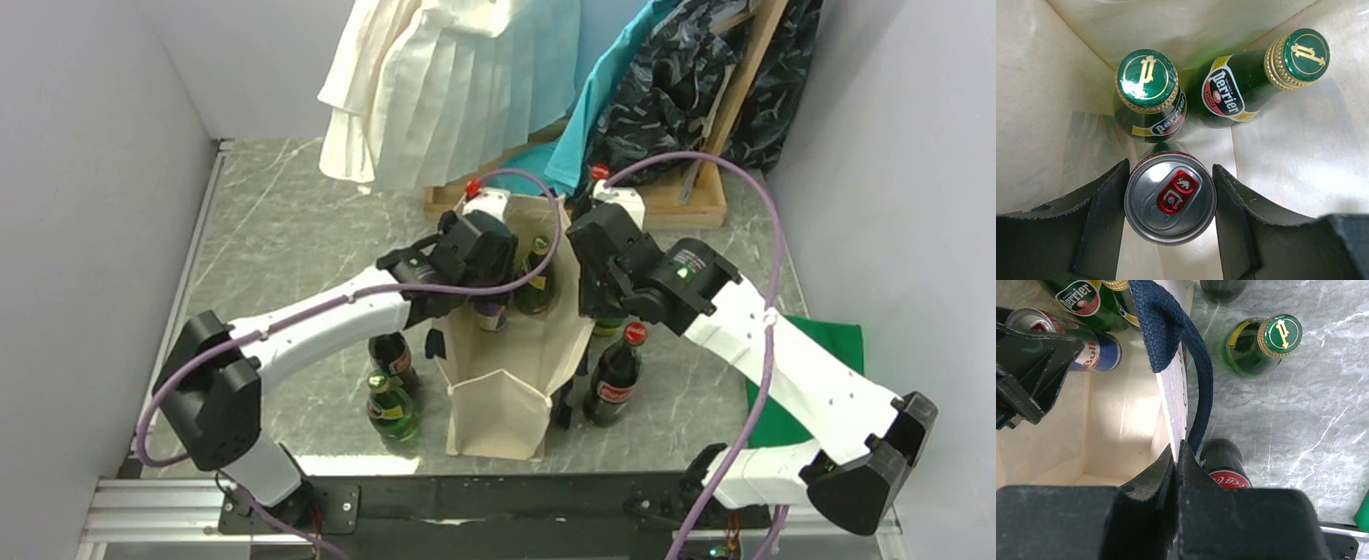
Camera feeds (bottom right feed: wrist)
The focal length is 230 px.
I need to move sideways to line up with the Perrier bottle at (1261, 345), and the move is 5.7 centimeters to the right.
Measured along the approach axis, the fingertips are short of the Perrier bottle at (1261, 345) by 6.2 centimeters.
